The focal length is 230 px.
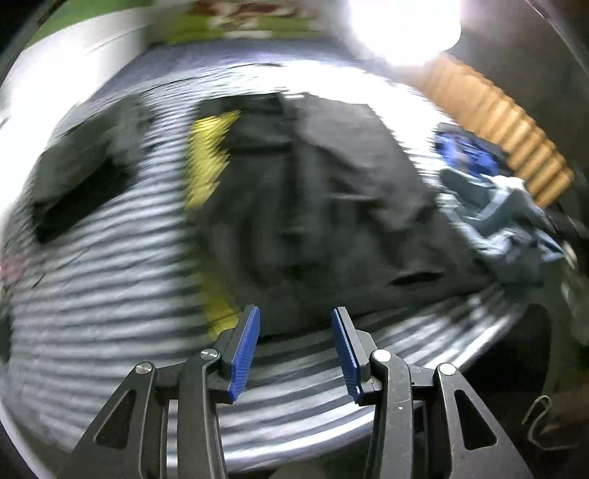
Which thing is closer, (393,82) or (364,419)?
(364,419)

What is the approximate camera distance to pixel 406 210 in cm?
28.6

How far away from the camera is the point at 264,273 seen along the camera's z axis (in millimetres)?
216

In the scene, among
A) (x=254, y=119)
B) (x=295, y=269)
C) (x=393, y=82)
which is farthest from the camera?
(x=393, y=82)

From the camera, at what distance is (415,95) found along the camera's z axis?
0.713 m

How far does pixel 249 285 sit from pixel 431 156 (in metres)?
0.544

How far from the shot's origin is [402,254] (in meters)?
0.253

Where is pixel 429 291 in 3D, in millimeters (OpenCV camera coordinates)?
(167, 50, 243)

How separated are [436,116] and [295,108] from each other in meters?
0.671

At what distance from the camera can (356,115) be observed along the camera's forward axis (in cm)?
39.0

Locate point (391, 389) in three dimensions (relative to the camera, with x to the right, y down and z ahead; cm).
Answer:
(3.0, 4.3, 5.6)

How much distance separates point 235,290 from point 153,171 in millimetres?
286

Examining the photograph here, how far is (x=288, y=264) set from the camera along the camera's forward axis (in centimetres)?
22.4

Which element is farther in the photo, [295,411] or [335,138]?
[335,138]

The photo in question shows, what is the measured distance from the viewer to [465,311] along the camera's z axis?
246 mm

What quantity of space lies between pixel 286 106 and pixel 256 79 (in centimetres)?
31.2

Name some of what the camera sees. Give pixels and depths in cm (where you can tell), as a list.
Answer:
- bright light [401, 26]
- blue-and-white striped sheet [110, 294]: 22.3 cm
- dark pants [312, 191]: 27.1 cm

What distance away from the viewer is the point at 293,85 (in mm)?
532
